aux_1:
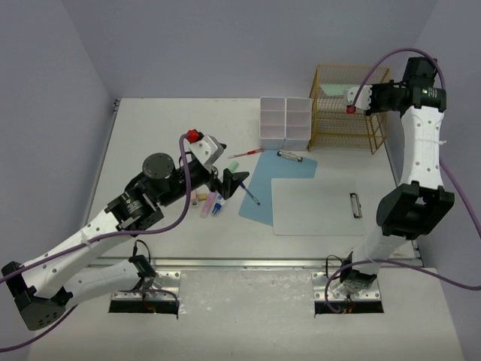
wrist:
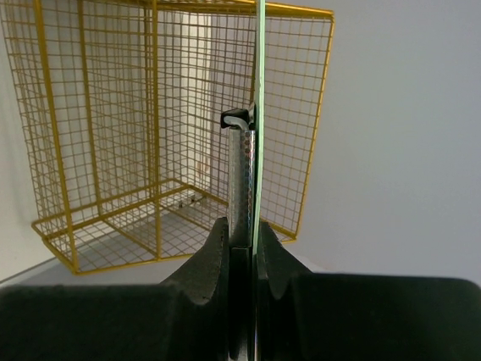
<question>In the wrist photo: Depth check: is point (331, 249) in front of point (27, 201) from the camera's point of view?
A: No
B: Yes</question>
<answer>A</answer>
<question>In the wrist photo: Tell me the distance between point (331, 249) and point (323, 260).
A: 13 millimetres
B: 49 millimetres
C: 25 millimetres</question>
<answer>C</answer>
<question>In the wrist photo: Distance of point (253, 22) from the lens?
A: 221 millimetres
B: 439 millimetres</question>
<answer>B</answer>
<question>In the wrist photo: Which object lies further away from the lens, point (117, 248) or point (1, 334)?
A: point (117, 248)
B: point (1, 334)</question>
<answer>A</answer>
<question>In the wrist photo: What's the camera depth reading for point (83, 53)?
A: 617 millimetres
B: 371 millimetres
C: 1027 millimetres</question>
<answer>B</answer>
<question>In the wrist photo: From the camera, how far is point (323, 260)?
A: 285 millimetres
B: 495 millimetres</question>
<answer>B</answer>
